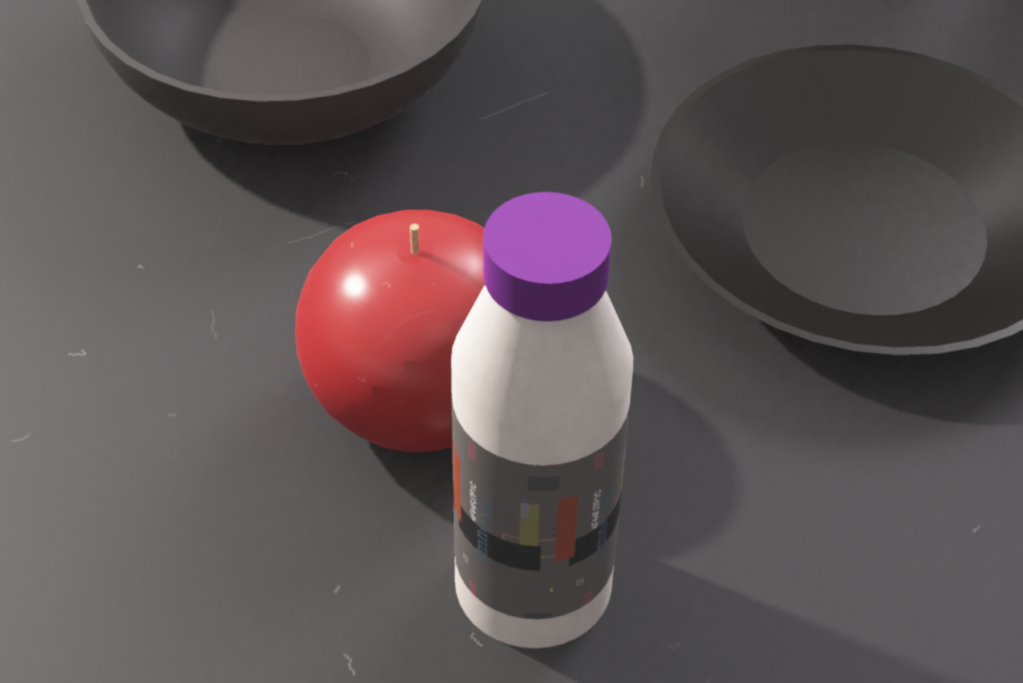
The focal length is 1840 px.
> Estimate the distance from the camera to the bottle located at 539,425.
Options: 0.677 meters | 0.195 meters | 0.295 meters | 0.447 meters
0.447 meters
> distance from camera to the plate located at 852,197?
Options: 0.640 meters | 1.299 meters | 0.315 meters
0.640 meters
> Determine whether the point at 845,65 is located at a distance greater than 1 meter from the camera.
Options: Yes | No
No
> Let me know whether the point at 154,397 is farther from the camera than 0.34 meters.
Options: No | Yes
Yes
